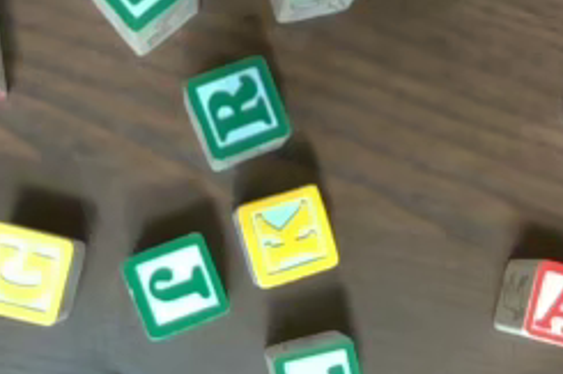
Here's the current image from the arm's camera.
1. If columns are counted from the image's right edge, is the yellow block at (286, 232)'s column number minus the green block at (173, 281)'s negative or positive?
negative
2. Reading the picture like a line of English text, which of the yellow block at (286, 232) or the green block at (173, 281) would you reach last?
the yellow block
